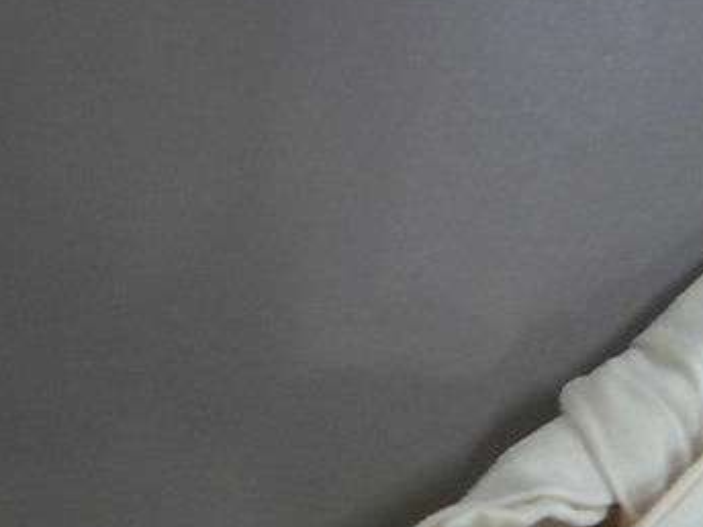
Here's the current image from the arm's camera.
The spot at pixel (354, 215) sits 8.8 inches from the camera.
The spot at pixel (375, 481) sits 8.5 inches from the camera.
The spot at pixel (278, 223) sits 8.6 inches from the camera.
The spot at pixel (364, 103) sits 9.0 inches from the camera.
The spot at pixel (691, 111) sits 10.3 inches from the camera.
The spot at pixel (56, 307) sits 7.9 inches from the camera.
